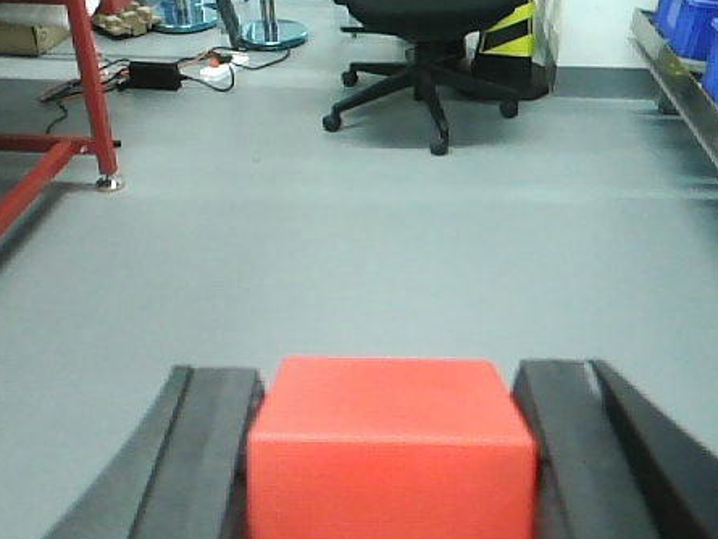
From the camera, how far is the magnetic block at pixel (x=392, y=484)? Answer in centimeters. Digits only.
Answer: 9.2
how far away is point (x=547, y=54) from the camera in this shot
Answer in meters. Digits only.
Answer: 2.757
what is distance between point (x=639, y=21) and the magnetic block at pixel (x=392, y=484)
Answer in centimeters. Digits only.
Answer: 256.8
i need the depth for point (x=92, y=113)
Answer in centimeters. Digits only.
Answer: 211.5
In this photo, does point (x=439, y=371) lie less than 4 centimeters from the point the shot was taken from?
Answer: nope
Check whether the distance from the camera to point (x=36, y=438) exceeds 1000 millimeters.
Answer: yep
